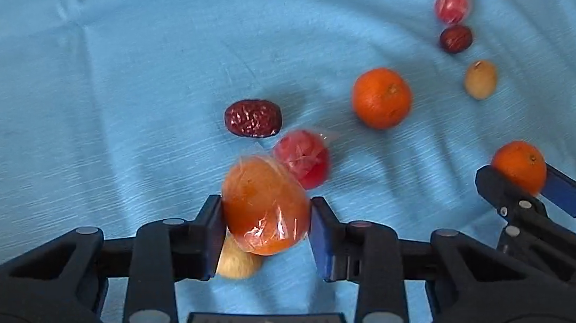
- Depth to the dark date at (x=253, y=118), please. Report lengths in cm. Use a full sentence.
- The dark date at (x=253, y=118) has a depth from the camera of 22.1 cm.
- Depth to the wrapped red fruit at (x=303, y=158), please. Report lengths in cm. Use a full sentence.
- The wrapped red fruit at (x=303, y=158) has a depth from the camera of 20.7 cm.
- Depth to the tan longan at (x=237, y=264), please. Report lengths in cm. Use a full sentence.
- The tan longan at (x=237, y=264) has a depth from the camera of 18.0 cm.
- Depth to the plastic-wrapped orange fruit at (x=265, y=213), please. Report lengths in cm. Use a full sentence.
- The plastic-wrapped orange fruit at (x=265, y=213) has a depth from the camera of 13.8 cm.
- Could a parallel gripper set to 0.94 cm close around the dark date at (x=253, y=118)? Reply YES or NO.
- NO.
